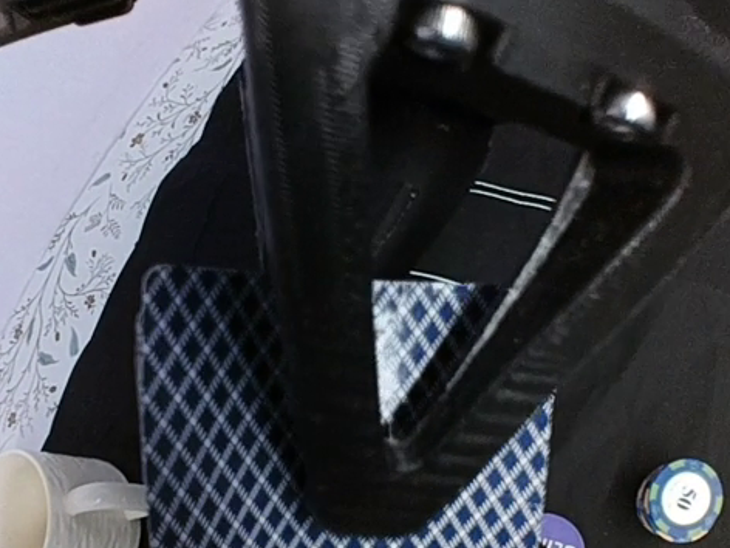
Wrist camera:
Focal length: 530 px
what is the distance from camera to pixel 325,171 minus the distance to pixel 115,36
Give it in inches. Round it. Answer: -17
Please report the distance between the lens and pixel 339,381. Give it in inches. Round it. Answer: 2
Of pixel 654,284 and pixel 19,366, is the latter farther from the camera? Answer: Yes.
